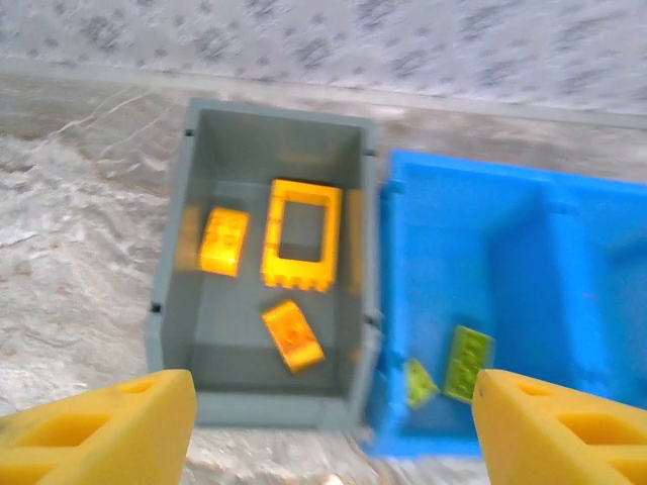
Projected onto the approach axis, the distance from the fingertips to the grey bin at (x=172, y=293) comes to 0.156 m.
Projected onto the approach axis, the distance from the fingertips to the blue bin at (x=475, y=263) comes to 0.308 m.
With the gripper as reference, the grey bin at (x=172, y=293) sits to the left.
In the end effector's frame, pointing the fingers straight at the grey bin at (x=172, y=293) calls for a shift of 0.108 m left and 0.074 m down.
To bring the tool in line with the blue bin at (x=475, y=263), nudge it right.
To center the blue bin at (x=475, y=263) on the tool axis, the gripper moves 0.153 m right and 0.131 m down.
